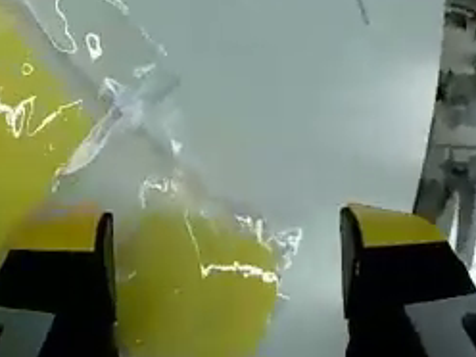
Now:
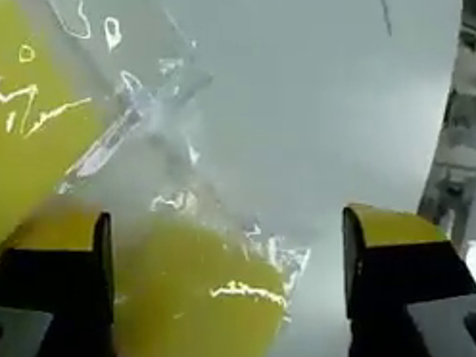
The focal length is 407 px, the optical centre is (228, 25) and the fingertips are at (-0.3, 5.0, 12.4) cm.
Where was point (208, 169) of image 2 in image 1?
[191, 158]
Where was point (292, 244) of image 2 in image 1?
[283, 226]
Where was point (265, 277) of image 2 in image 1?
[255, 255]
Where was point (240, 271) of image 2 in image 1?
[230, 250]
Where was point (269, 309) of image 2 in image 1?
[262, 286]
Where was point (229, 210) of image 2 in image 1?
[215, 194]
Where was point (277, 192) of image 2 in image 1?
[270, 185]
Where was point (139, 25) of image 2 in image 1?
[116, 39]
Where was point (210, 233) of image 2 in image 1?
[198, 215]
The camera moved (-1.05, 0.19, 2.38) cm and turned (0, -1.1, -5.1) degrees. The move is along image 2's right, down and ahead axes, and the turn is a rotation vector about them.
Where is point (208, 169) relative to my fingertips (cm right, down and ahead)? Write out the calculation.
Same point in image 1: (191, 158)
Lens distortion: small
Corrected for the turn = (191, 158) rotated by (0, 1.1, 5.1) degrees = (187, 154)
Disparity in x = 187 - 208 = -21 px
Pixels from centre = 187 - 228 = -41 px
Depth = (focal length · move right - pixels from centre · move ahead) / disparity = (407 · (-1.05) - (-41) · 2.38) / (-21) = (-427.35 - (-97.58)) / (-21) = -329.77 / (-21) = 15.7 cm
Right of the camera ≈ -0.8 cm
Down from the camera ≈ 5.8 cm
Offset = (right, down, depth) - fingertips = (-0.8, 5.8, 15.7) - (-0.3, 5.0, 12.4) = (-0.5, 0.8, 3.3) cm
If I closed now, would that point be between the fingertips? no
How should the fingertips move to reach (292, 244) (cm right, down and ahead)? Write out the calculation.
Same point in image 1: (283, 226)
Lens distortion: too large to triangulate
Depth ≈ 23.0 cm
Right of the camera ≈ 4.1 cm
Down from the camera ≈ 13.9 cm
Offset = (right, down, depth) - fingertips = (4.1, 13.9, 23.0) - (-0.3, 5.0, 12.4) = (4.4, 8.9, 10.6) cm
If I closed now, would that point be between the fingertips? no
